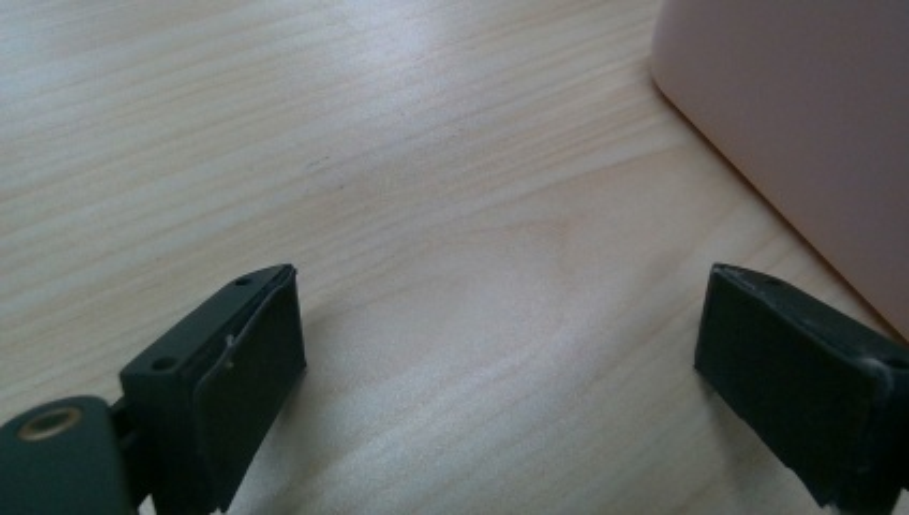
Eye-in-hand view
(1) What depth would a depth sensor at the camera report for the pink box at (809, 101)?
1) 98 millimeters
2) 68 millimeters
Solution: 1
